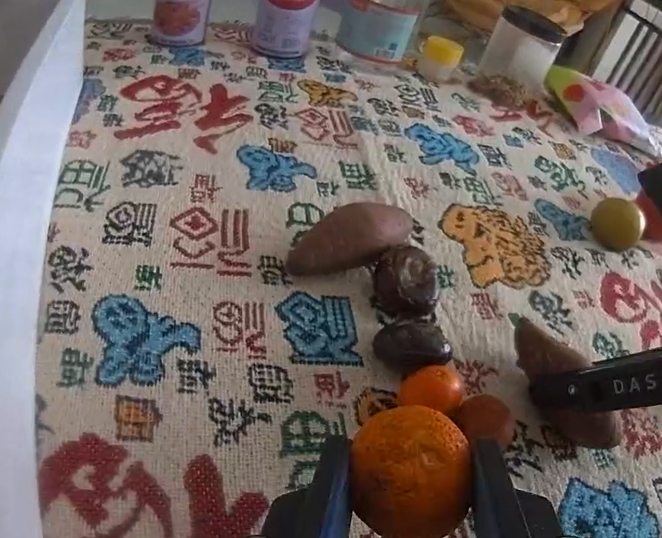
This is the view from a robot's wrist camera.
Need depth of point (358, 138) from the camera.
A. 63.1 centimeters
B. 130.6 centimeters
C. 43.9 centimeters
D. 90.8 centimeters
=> C.
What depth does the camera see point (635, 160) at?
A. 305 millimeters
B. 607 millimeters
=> B.
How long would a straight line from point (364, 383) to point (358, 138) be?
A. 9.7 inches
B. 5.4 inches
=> A.
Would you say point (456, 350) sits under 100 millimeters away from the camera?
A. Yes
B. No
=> B.
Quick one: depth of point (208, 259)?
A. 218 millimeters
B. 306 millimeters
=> B.
